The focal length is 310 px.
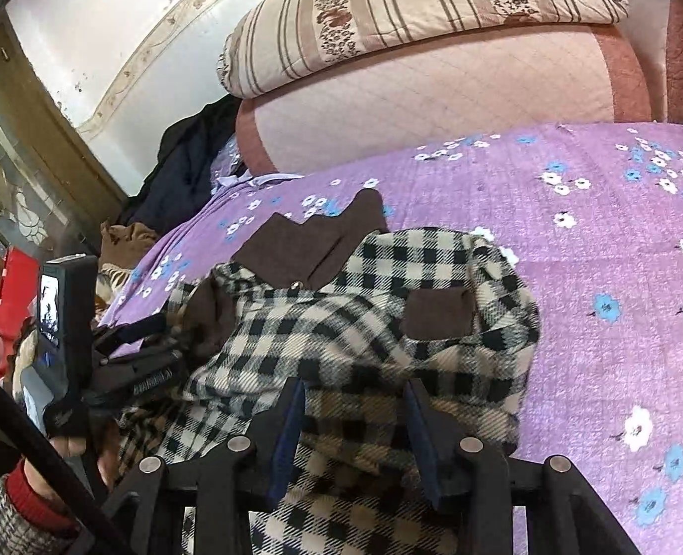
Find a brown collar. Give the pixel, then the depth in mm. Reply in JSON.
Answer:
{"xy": [308, 242], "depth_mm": 337}

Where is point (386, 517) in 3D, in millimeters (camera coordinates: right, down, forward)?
(24, 133, 131)

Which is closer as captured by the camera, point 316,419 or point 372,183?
point 316,419

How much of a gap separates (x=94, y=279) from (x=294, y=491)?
0.21 meters

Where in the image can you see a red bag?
(4, 302)

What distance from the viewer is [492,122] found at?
0.42 metres

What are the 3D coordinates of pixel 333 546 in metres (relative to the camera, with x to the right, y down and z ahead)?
(-0.007, 0.158, 0.131)

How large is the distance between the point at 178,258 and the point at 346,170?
0.36 m

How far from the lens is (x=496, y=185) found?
0.974 ft

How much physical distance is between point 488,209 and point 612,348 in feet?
0.59

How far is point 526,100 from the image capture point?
37.4 cm

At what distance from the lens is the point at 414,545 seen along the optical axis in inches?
4.41

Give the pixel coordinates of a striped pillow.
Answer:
(408, 18)

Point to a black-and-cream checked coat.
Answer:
(358, 322)

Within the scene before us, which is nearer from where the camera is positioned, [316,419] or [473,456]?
[473,456]

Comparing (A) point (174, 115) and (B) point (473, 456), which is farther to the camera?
(A) point (174, 115)

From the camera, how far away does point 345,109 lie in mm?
491

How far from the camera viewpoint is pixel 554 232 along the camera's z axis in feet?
0.73

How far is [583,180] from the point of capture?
0.24 metres

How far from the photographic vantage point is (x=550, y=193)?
253 millimetres

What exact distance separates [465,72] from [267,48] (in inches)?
13.94

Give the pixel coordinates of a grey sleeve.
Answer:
(9, 526)

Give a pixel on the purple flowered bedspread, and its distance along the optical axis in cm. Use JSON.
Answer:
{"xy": [607, 242], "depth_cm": 18.8}
